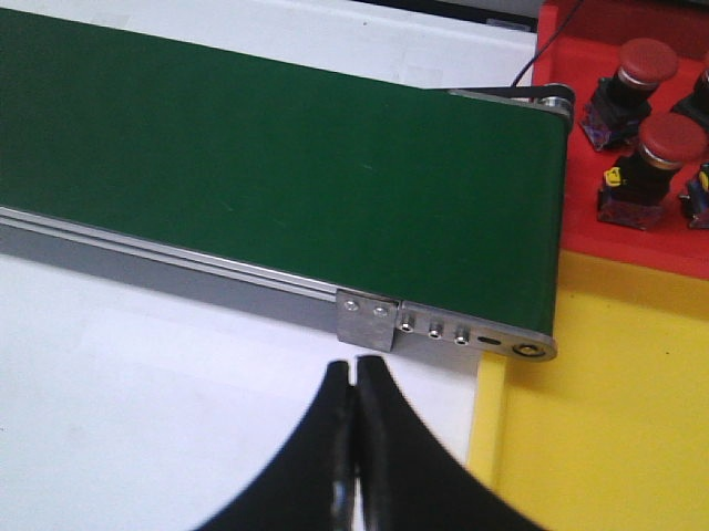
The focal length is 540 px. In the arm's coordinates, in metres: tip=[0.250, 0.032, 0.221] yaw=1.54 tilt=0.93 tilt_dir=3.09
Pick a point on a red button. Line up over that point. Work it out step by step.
Red button: at (648, 60)
Going straight down, the gripper lands at: (355, 524)
Error right in the image ~ 0.192 m
Error up in the image ~ 0.261 m
Image right, in the arm's axes = (cos(yaw), sin(yaw)) = (cos(1.54), sin(1.54)) = (0.031, 1.000)
Image up, in the arm's axes = (-sin(yaw), cos(yaw)) = (-1.000, 0.031)
Move = error right * image right + error up * image up = 0.192 * (0.031, 1.000) + 0.261 * (-1.000, 0.031) = (-0.255, 0.200) m
Goal = tip + move = (0.250, 0.032) + (-0.255, 0.200) = (-0.005, 0.232) m
Length of the move = sqrt((-0.255)**2 + 0.200**2) = 0.324 m
Lined up before the move (within 0.02 m)? 0.324 >= 0.02, so no
